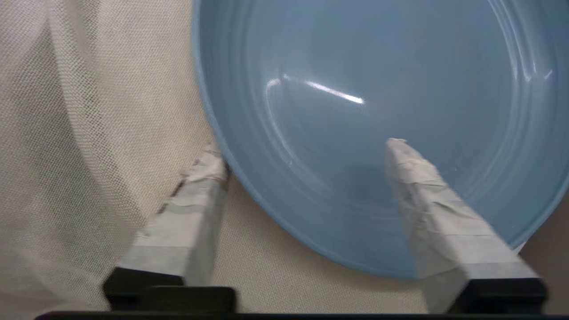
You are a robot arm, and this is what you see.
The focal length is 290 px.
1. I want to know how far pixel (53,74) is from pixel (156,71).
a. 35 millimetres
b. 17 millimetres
a
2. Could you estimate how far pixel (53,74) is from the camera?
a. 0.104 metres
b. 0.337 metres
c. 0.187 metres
a
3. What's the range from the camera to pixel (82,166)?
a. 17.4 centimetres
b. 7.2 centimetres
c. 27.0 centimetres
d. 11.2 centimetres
d
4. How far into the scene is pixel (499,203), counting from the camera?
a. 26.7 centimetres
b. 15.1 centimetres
b
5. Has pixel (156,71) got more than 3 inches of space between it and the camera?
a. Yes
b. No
a
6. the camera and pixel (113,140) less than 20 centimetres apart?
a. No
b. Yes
b
